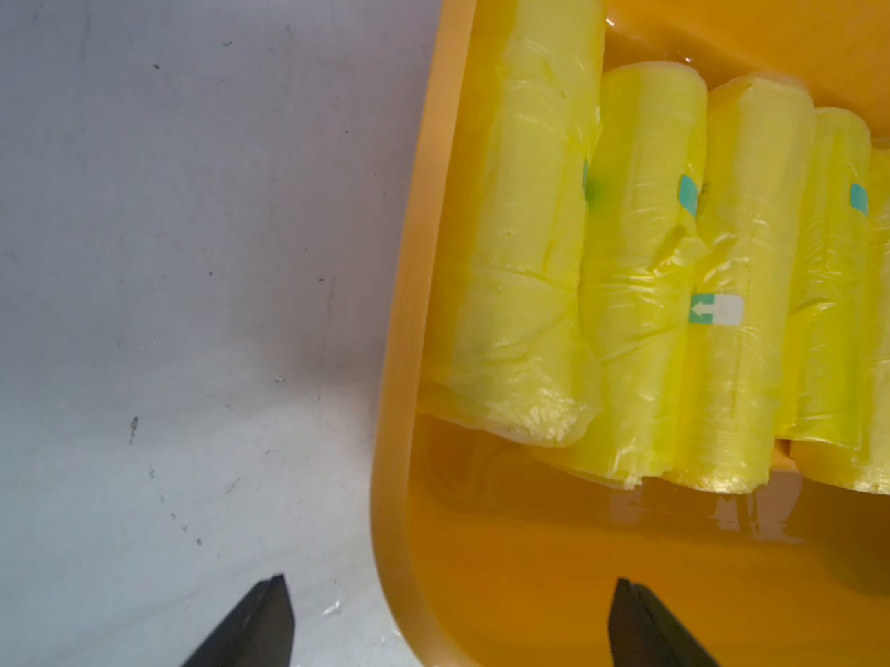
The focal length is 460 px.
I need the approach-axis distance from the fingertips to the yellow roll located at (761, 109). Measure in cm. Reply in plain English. Around 11.9 centimeters forward.
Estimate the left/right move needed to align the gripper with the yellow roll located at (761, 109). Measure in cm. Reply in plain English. Best guess: 10.3 centimeters to the right.
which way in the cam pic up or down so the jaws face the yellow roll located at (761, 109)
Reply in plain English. Up in the wrist-cam view.
